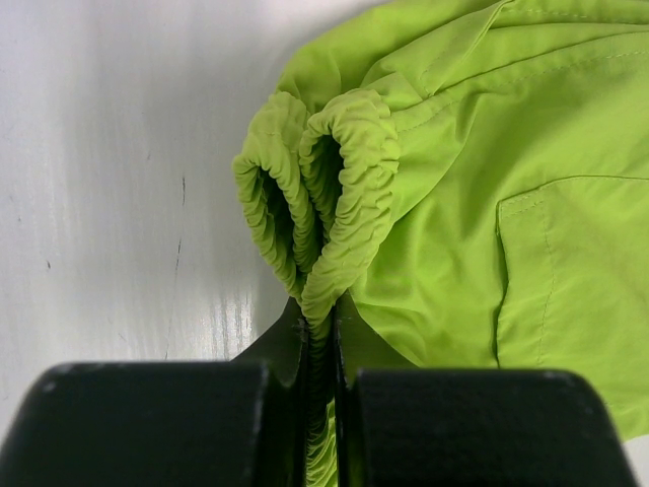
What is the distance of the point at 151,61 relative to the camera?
134 mm

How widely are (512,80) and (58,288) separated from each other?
186 millimetres

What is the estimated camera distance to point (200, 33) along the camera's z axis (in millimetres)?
136

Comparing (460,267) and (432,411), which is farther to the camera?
(460,267)

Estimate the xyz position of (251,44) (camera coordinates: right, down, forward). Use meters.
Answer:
(-0.025, -0.071, 0.141)

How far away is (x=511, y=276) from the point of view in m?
0.164

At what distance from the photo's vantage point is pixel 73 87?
0.129 m

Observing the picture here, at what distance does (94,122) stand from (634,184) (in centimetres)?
21.5

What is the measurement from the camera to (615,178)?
16.5 cm

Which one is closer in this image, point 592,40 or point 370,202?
point 370,202

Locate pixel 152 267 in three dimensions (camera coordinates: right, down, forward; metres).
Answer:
(-0.064, 0.009, 0.151)

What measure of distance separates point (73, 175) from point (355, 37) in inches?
4.22

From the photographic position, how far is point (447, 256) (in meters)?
0.158

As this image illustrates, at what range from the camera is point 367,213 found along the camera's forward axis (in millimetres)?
108

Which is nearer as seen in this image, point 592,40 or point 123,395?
point 123,395

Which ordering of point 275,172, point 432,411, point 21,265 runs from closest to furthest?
point 432,411, point 275,172, point 21,265

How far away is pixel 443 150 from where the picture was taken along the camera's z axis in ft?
0.479

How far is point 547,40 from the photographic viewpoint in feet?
0.487

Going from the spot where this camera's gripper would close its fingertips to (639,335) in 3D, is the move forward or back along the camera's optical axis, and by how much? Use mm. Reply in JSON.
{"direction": "forward", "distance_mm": 40}

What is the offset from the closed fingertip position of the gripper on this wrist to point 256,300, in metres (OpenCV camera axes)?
(-0.025, 0.006, 0.016)

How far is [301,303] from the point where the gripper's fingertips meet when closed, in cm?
3.6

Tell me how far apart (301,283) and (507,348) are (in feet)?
0.355

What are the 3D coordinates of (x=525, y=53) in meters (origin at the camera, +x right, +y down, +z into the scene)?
(0.078, -0.072, 0.148)

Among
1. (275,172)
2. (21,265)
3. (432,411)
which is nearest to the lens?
(432,411)

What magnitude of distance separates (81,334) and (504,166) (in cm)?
17.4

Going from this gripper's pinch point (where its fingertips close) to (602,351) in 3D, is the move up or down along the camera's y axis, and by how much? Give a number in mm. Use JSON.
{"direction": "down", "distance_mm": 35}

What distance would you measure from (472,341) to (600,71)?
0.391 feet
